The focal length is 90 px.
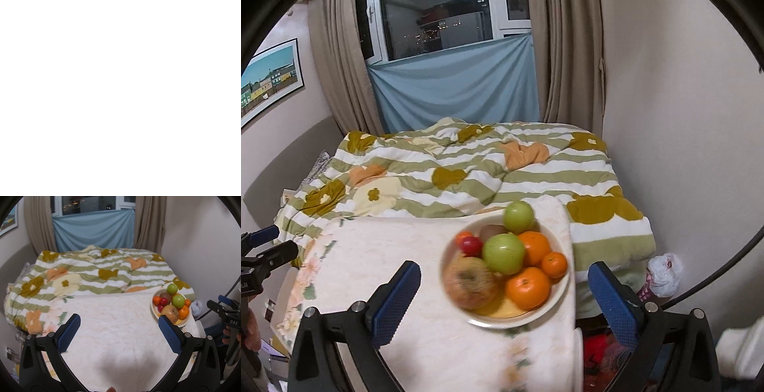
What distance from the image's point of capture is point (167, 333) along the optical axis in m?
0.081

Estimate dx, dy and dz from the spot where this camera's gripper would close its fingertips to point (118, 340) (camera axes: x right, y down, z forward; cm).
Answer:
(-0.3, 13.9, 14.3)

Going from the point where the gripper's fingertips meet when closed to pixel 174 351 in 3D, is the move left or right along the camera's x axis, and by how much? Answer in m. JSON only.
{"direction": "right", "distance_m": 0.052}

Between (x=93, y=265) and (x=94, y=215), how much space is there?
0.878 meters

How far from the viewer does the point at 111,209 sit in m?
1.014

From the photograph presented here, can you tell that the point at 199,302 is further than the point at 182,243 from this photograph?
No

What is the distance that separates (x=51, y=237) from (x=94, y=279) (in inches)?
42.33

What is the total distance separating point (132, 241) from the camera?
1.439 m

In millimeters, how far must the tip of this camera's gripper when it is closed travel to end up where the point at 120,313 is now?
229

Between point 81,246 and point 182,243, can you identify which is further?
point 81,246

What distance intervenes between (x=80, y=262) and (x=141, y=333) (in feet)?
2.828

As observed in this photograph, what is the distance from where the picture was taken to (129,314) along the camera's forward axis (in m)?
0.346

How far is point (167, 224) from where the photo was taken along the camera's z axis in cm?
95.2

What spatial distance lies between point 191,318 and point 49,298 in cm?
95.3

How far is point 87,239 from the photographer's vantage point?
50.63 inches

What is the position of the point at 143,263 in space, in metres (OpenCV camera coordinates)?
(0.258, -0.271, 0.945)

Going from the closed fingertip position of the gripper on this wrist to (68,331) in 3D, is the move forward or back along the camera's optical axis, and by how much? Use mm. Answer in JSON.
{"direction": "back", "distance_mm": 56}

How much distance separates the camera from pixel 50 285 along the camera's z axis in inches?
26.06

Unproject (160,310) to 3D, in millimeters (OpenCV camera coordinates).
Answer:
(160, 87, 336)

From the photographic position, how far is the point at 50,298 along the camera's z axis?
0.603m

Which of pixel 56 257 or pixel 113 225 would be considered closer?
pixel 56 257

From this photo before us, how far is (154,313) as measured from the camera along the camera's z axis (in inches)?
12.33

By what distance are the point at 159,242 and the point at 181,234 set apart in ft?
1.493

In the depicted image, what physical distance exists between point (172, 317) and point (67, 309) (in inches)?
16.09

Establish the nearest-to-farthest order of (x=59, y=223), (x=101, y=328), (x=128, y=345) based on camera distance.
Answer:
(x=128, y=345), (x=101, y=328), (x=59, y=223)

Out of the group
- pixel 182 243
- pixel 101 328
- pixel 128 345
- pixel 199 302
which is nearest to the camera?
pixel 128 345

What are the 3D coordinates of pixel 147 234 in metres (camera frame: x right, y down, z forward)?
(0.428, -0.824, 1.207)
